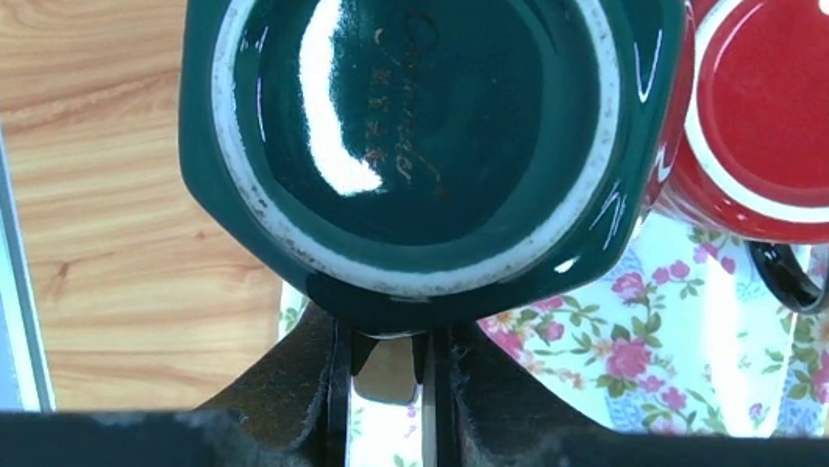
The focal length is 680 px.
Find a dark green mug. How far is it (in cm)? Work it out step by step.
Location: (434, 19)
Edges: (181, 80), (673, 80)
Apparent size = 673 − 181 = 492 px
Real size ≈ 6.3 cm
Distance = focal length × real size ÷ apparent size = 680 × 6.3 ÷ 492 = 8.7 cm
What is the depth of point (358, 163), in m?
0.09
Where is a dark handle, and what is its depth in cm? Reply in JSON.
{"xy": [807, 297], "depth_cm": 22.7}
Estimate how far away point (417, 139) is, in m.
0.09
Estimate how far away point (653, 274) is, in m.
0.27
